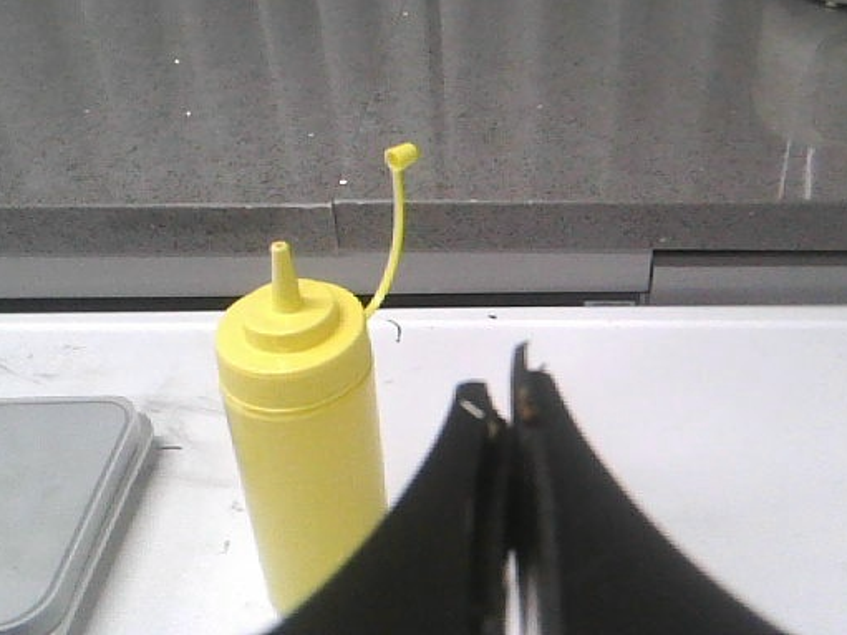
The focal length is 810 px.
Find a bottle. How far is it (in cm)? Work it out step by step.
Position in the image: (292, 337)
Edge pixels: (219, 366), (374, 381)
Span in pixels = sqrt((374 - 219)^2 + (381 - 366)^2) = 156 px
Actual span: about 6.2 cm
Depth = focal length * actual span / span in pixels = 810 * 6.2 / 156 = 32.2 cm
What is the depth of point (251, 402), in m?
0.318
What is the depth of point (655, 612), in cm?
6.2
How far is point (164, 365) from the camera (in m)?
0.561
